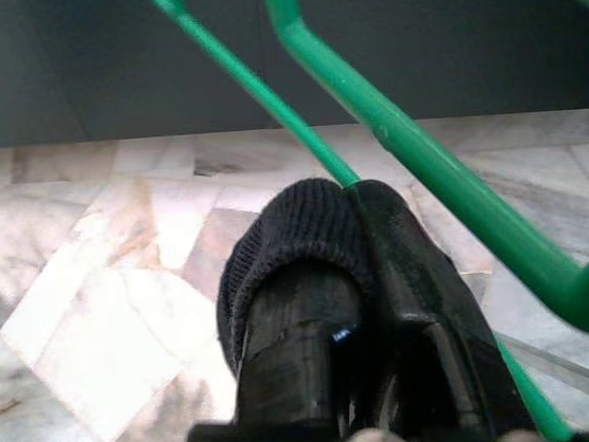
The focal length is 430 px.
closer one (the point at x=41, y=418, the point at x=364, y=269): the point at x=364, y=269
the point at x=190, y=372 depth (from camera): 80 centimetres
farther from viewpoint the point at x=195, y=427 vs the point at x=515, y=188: the point at x=515, y=188
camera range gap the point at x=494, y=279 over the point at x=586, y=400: 15 centimetres
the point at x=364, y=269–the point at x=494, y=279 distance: 92 centimetres
